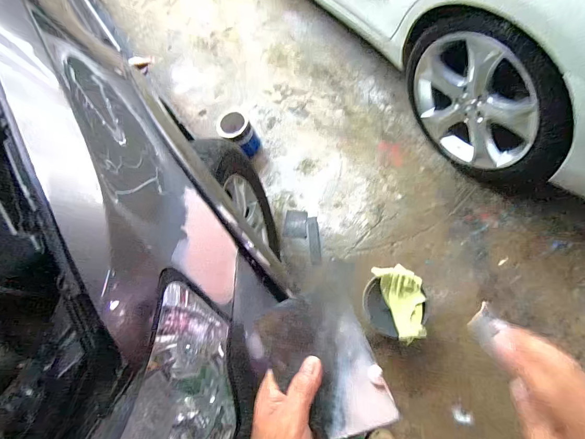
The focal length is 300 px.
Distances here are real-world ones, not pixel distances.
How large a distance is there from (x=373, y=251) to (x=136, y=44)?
225.4 centimetres

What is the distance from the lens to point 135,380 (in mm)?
421

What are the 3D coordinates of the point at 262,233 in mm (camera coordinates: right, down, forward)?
(-129, 61, 1322)

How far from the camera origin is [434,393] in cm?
117.0

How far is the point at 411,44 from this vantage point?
1274mm

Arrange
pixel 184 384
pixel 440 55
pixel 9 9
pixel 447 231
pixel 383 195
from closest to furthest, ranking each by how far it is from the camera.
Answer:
pixel 184 384
pixel 9 9
pixel 440 55
pixel 447 231
pixel 383 195

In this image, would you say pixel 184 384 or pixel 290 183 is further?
pixel 290 183

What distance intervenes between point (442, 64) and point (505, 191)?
0.640 m

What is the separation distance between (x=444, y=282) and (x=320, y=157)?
0.855 meters

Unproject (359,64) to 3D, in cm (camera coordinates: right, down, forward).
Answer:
(39.4, -91.2, 177.6)

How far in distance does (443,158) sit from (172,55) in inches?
76.19

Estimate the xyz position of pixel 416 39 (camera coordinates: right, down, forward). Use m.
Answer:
(0.511, -0.742, 1.251)

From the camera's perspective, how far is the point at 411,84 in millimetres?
1369

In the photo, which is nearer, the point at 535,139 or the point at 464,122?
the point at 535,139

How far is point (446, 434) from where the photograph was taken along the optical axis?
3.712 ft

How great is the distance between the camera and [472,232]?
129.5cm

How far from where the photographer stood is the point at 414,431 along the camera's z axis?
113.9 cm

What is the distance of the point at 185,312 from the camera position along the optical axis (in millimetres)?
484

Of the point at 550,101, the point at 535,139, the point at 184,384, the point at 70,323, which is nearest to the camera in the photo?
the point at 70,323

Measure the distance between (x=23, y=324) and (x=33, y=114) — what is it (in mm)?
484

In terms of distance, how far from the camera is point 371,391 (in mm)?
288

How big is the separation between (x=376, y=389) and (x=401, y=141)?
4.806ft
